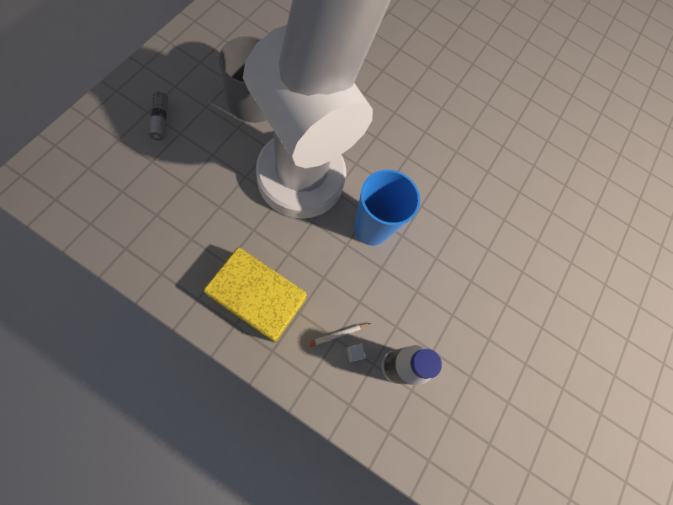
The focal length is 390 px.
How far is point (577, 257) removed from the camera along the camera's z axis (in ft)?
2.00

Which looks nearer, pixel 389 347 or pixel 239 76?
pixel 389 347

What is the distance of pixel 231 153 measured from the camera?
587mm

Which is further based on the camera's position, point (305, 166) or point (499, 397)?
point (499, 397)

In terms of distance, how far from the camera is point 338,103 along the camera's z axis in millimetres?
364

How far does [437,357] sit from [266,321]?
8.06 inches

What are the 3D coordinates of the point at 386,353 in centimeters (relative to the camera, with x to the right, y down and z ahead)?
(6.7, 13.5, 52.5)

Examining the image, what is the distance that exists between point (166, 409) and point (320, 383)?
2.820 feet

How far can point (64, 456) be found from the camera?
1088mm

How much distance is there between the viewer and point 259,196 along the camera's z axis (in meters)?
0.57

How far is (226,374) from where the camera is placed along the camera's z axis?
1205 millimetres

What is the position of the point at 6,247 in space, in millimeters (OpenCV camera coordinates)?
(-1036, -15, 1234)

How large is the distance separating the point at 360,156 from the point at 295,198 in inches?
5.56

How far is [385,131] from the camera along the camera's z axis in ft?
2.08

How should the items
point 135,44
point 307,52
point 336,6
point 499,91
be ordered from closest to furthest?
point 336,6, point 307,52, point 499,91, point 135,44

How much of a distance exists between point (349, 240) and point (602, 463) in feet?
1.47

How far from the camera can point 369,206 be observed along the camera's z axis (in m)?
0.56

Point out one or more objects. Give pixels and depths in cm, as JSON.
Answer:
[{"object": "cup", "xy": [385, 204], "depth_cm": 55.3}, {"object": "bottle", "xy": [410, 365], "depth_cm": 42.0}, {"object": "sponge", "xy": [256, 294], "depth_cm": 48.8}, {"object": "cube", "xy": [356, 353], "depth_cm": 50.2}]
